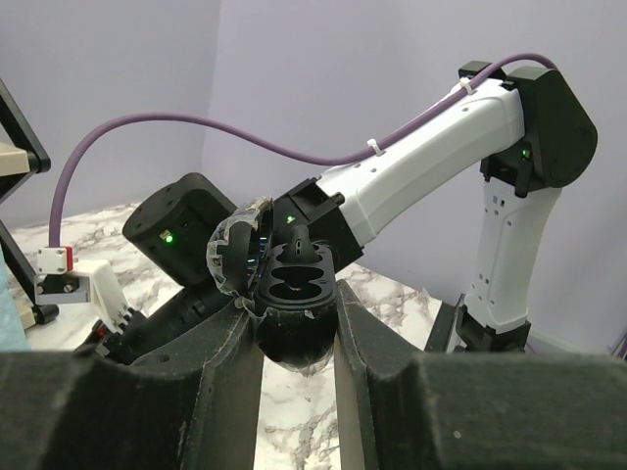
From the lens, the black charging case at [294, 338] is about 11 centimetres away.
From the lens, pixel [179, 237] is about 27 centimetres away.
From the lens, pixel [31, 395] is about 3 centimetres away.
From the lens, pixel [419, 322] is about 72 centimetres away.
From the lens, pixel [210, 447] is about 7 centimetres away.
